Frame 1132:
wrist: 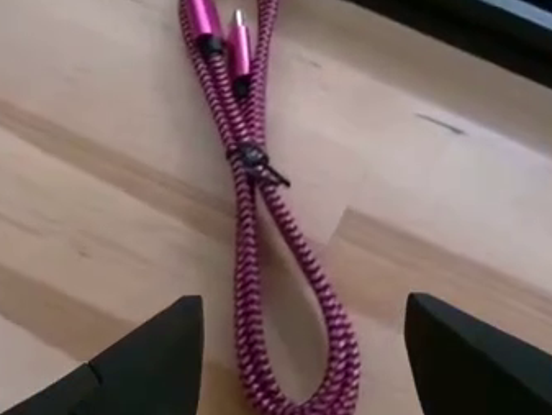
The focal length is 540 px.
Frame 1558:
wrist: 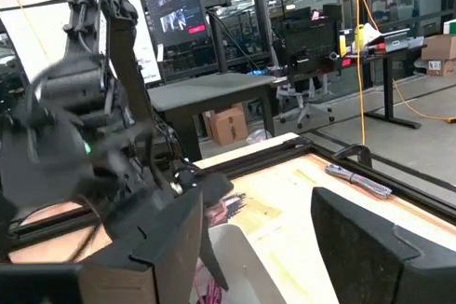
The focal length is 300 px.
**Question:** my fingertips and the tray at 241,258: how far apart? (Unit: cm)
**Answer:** roughly 32.2 centimeters

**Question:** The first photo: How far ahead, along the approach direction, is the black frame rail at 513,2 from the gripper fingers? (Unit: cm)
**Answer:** roughly 8.7 centimeters

